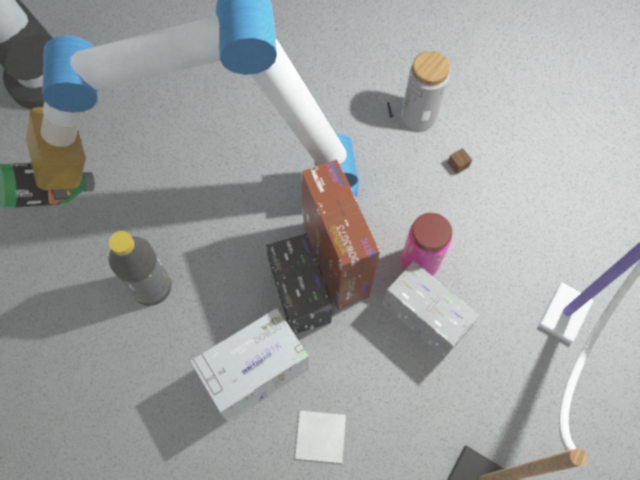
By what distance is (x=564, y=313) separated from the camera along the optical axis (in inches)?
41.14

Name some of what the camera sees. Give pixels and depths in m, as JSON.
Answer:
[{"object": "tile", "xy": [320, 437], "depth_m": 0.986}, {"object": "cube", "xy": [459, 161], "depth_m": 1.137}]

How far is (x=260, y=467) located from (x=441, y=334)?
321mm

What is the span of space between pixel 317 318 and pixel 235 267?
172 millimetres

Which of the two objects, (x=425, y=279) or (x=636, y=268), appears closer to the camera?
(x=636, y=268)

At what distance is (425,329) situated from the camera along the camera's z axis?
1.00 metres

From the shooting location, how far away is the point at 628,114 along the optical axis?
1.21 meters

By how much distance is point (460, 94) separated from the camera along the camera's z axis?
1221mm

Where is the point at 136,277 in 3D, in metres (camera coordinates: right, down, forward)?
(-0.256, 0.052, 0.947)

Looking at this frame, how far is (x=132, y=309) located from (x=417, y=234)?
1.499ft

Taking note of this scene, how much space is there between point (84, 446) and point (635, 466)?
2.607ft

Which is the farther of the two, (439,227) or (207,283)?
(207,283)

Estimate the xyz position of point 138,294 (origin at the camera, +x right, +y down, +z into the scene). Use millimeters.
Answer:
(-270, 81, 1012)

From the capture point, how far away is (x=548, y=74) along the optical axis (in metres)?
1.24

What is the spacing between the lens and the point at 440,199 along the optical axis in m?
1.14

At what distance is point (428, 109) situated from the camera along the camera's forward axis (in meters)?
1.12

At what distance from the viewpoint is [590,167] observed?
3.823ft
